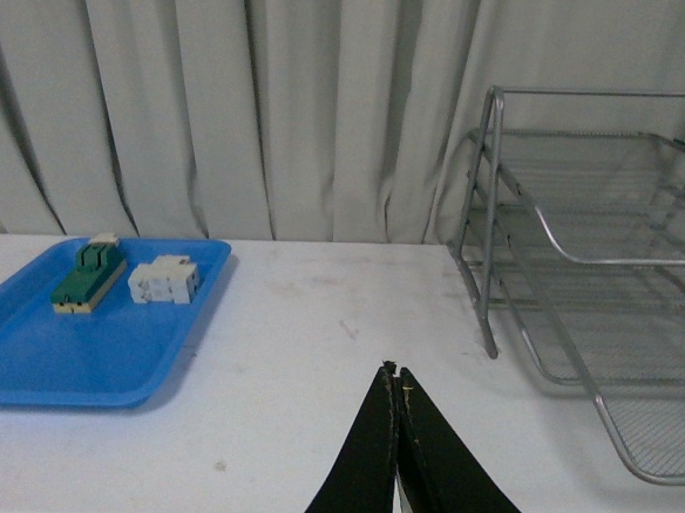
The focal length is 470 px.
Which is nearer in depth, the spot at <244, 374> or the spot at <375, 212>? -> The spot at <244, 374> is in front.
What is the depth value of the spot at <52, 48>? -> 0.61m.
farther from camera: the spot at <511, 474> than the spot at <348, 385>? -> No
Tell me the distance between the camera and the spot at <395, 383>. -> I'd say 0.09m.
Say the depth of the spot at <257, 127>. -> I'd say 0.67m.
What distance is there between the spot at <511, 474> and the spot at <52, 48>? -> Around 0.73m, point to point.
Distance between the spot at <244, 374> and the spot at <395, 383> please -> Around 0.43m.
